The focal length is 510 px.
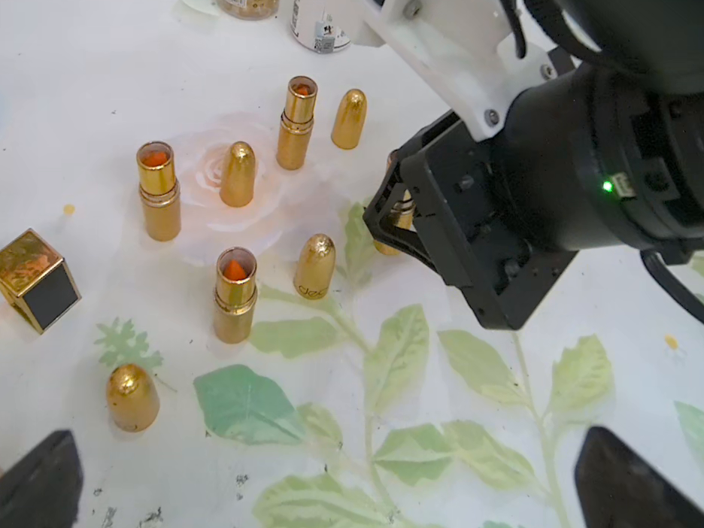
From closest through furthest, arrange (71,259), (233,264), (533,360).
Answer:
(233,264), (71,259), (533,360)

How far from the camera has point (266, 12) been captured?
1.220ft

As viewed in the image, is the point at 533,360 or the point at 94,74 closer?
the point at 533,360

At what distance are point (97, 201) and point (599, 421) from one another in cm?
29.1

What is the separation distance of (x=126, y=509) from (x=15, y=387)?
0.233 ft

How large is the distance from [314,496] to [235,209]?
145 millimetres

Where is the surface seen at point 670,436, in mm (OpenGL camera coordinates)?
(165, -81, -288)

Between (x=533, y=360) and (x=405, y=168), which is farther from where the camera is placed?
(x=533, y=360)

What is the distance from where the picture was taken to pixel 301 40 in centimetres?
36.7

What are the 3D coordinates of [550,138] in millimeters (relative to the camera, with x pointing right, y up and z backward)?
(61, 37, -154)

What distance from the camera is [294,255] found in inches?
11.40

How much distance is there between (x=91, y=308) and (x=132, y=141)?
103 millimetres

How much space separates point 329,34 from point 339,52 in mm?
22

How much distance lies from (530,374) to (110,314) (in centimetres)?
21.9

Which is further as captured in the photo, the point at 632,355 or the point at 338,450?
the point at 632,355

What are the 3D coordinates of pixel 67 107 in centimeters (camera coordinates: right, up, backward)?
(-18.0, 9.3, -30.3)

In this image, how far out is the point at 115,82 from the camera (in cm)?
32.0

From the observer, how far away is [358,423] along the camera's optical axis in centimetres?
25.6

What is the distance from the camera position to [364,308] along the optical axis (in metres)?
0.284

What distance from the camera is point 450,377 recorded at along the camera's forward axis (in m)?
0.277

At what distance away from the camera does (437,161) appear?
16.7 centimetres

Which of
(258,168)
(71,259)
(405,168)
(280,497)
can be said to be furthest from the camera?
(258,168)

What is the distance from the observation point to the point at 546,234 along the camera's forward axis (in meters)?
0.174
